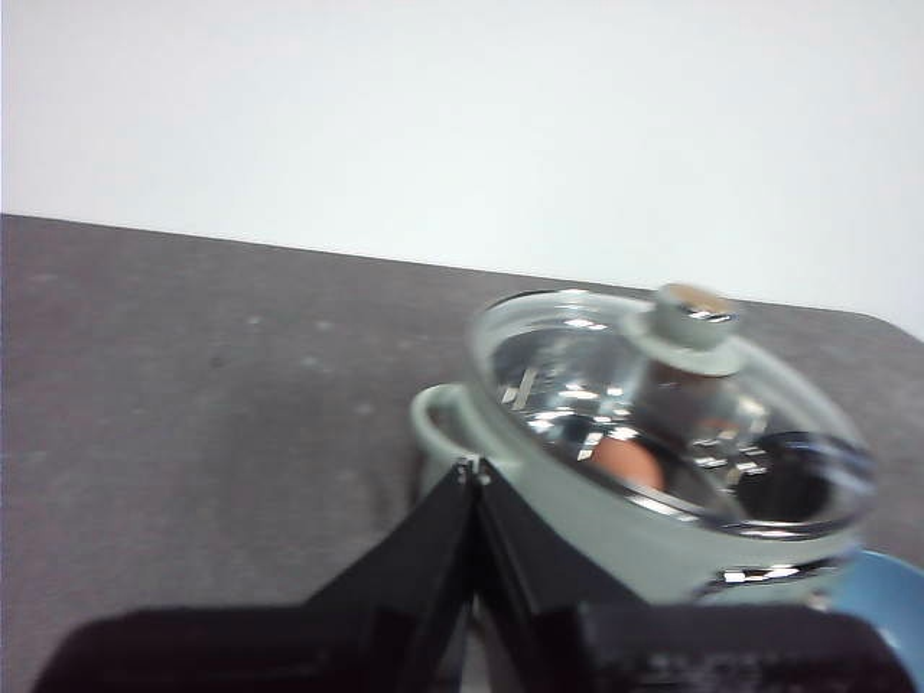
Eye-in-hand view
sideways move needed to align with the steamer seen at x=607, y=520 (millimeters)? Best guess: 59 millimeters to the right.
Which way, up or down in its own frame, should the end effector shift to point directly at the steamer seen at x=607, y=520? To aim directly at the steamer seen at x=607, y=520, the end effector must shift, in its own frame, down.
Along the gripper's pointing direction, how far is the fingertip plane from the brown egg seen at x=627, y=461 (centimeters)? Close to 23.4 centimeters.
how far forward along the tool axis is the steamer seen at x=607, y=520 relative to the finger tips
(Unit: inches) Something like 5.1 inches.
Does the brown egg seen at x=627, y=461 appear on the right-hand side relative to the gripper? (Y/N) Y
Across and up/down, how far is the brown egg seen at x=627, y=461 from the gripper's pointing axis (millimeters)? Move 94 millimeters to the right and 133 millimeters down.
